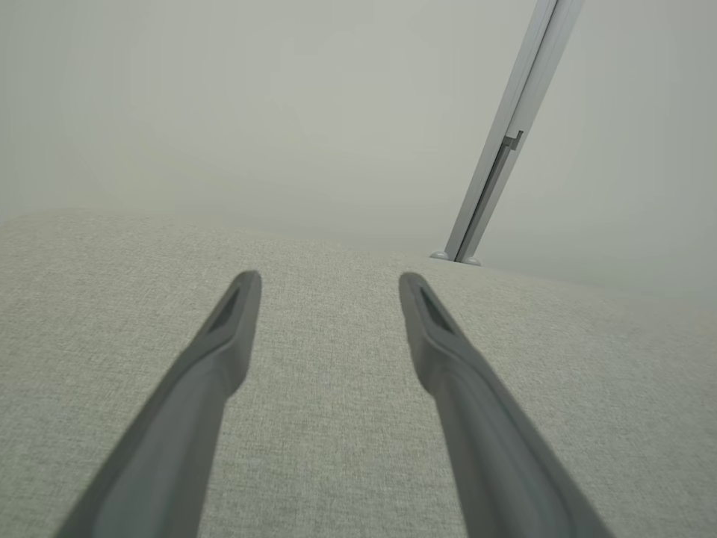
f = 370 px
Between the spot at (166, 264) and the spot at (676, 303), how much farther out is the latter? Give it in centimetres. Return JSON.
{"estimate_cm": 15.7}
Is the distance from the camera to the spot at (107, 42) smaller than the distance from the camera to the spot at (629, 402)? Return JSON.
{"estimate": false}
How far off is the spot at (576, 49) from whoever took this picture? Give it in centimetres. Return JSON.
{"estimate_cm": 59.7}
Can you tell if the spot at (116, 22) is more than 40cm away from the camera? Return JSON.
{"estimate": true}
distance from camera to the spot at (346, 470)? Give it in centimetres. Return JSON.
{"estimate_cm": 20.2}
